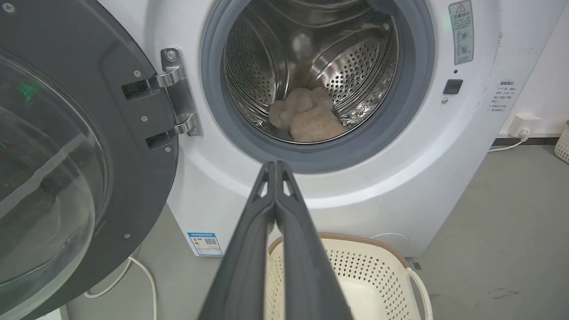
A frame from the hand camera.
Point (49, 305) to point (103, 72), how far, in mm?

341 mm

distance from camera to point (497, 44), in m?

0.261 m

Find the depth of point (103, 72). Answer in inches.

9.3 in

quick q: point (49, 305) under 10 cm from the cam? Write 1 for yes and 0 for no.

0

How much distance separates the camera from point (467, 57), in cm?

28.9 cm

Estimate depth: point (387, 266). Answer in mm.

474 mm

